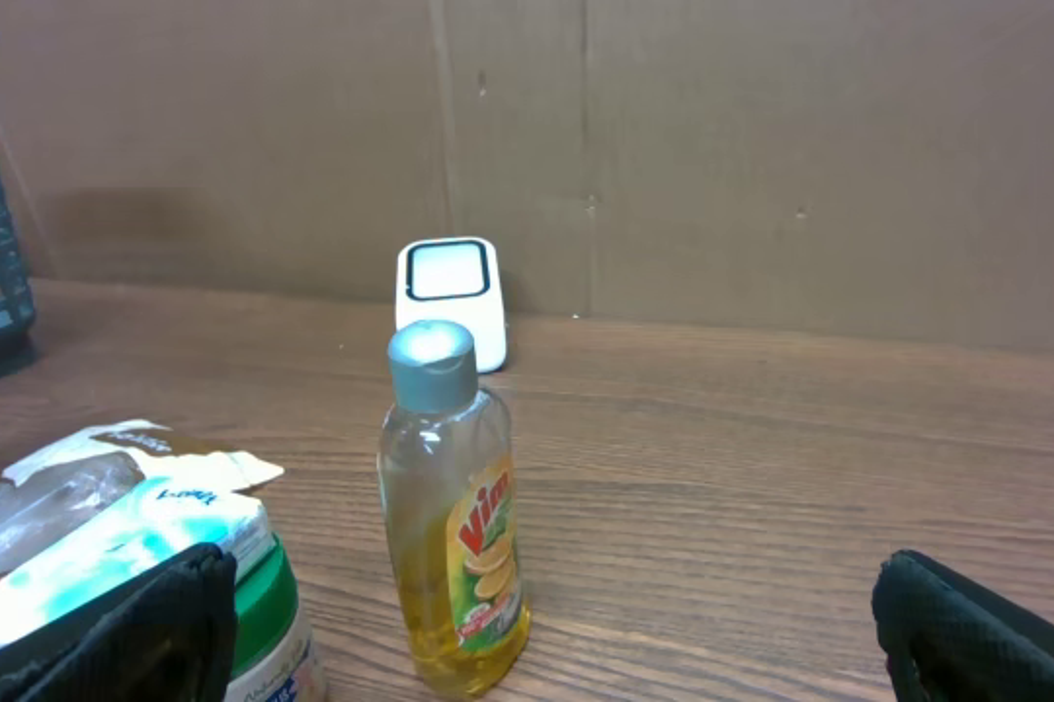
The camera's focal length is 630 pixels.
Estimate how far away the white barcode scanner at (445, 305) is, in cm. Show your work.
Physical size ~ 8.8 cm
Edges: (397, 305), (502, 305)
Size in the image = 502 - 397 = 105 px
Distance from the camera = focal length * physical size / size in the image = 630 * 8.8 / 105 = 52.8 cm
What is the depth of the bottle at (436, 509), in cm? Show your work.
Physical size ~ 5.1 cm
Edges: (384, 515), (514, 502)
Size in the image = sqrt((514 - 384)**2 + (515 - 502)**2) = 131 px
Distance from the camera = focal length * physical size / size in the image = 630 * 5.1 / 131 = 24.5 cm
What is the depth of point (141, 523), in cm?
22.0
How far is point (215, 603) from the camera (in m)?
0.090
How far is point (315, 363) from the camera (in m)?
0.581
